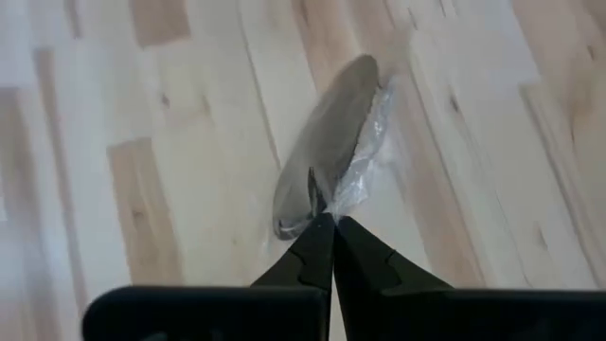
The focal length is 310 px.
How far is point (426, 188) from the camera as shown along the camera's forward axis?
236 mm

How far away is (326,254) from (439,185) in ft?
0.625

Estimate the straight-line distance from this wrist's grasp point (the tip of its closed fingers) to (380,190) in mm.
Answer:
136

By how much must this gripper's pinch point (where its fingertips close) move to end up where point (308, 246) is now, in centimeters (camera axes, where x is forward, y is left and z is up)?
(-3.1, 0.9, 0.0)

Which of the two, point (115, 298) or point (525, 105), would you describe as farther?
point (525, 105)

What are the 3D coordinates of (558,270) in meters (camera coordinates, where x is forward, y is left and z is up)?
(0.225, -0.188, -0.072)

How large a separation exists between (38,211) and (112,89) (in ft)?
0.369

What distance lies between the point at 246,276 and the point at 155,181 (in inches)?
4.04

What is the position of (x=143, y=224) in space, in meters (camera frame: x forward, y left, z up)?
(0.238, 0.124, -0.041)

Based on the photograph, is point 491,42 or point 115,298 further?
point 491,42

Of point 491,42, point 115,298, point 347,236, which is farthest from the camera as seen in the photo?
point 491,42

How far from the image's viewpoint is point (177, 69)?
25.4 centimetres

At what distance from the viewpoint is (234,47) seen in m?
0.255

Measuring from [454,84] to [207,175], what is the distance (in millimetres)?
209

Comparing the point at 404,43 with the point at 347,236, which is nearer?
the point at 347,236

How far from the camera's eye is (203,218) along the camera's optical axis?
237 mm

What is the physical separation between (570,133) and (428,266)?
0.153 meters

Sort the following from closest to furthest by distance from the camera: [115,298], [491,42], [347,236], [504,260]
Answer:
[115,298] < [347,236] < [504,260] < [491,42]

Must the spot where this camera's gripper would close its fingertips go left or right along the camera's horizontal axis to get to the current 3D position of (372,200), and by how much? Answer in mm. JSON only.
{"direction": "right", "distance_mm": 42}

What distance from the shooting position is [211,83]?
251 millimetres

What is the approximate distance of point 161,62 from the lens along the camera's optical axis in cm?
25.5

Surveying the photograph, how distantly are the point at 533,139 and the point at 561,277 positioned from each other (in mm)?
104

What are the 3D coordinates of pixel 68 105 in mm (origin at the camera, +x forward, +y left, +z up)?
(252, 194, 55)

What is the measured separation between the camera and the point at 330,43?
0.253 meters

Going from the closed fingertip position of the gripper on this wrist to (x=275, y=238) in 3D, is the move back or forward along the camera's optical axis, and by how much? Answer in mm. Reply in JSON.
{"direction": "forward", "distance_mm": 125}

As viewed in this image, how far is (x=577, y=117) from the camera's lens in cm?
24.0

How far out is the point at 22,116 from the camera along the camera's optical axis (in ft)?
0.826
